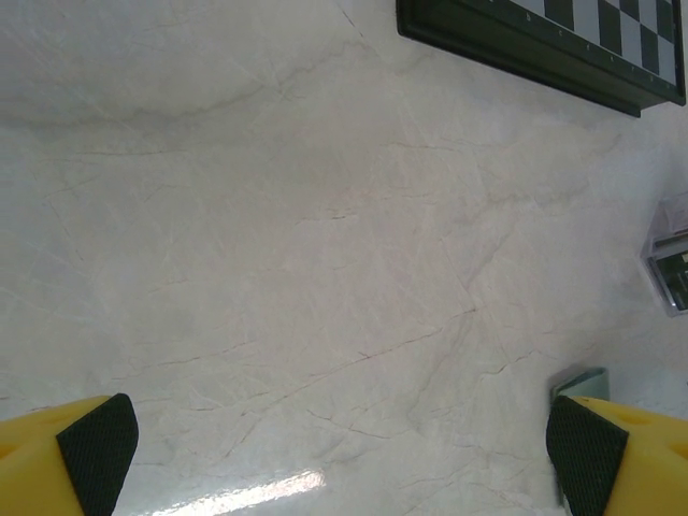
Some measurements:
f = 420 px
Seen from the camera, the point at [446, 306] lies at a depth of 27.7 cm.
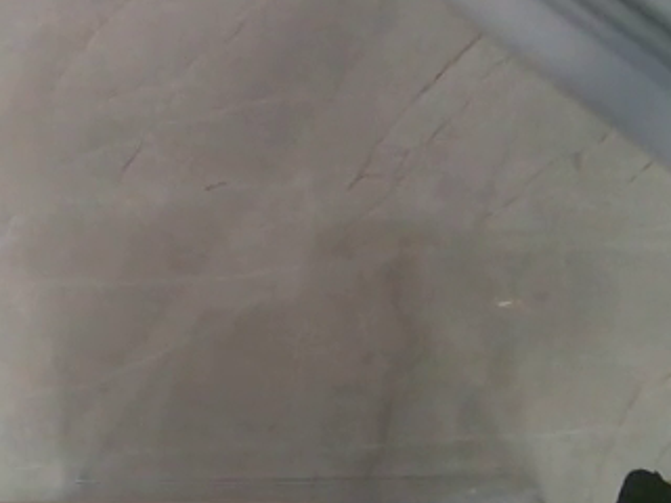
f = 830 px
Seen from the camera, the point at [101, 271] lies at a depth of 18.1 cm.
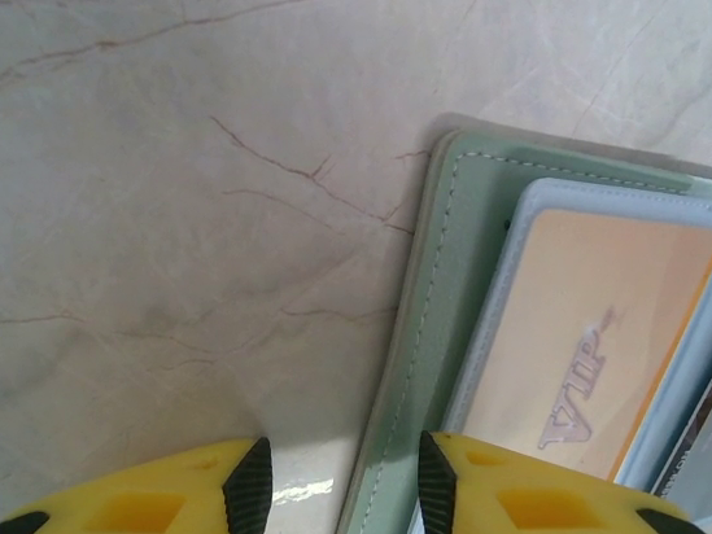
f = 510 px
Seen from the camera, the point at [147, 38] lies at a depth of 5.9 cm.
